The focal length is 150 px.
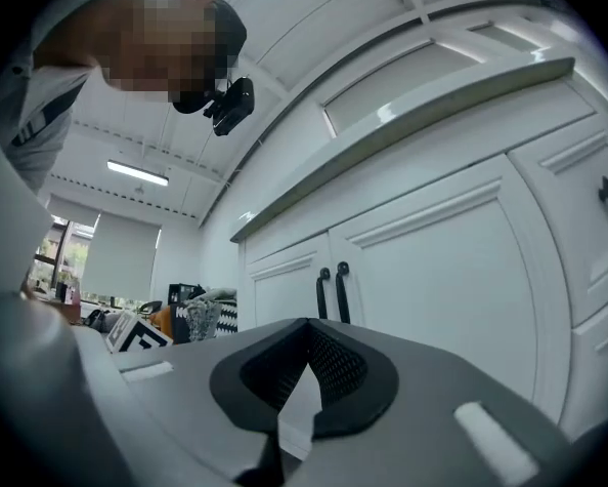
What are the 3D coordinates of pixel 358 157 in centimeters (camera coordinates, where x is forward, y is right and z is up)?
(23.0, 9.2, 14.5)

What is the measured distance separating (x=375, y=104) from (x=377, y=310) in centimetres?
161.6

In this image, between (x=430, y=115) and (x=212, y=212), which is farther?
(x=212, y=212)

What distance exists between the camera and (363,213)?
22.2cm

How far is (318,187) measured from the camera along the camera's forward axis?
0.292 m

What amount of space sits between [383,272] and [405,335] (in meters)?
0.086

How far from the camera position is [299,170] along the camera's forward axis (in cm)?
28.8

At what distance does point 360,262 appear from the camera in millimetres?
212

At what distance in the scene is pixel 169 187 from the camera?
255.5 centimetres

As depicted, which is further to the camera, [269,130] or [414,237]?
[269,130]

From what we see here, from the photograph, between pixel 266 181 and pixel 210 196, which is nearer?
pixel 266 181

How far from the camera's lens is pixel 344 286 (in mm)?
202

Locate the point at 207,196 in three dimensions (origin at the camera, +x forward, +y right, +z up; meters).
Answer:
(3.059, -2.164, 1.039)

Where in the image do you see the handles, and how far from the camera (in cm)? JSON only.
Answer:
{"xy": [343, 293], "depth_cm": 19.7}

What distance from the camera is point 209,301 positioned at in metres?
0.653

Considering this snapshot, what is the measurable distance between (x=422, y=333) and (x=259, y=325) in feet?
1.092

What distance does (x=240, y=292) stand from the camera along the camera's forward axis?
16.97 inches

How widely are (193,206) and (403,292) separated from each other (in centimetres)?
431.6
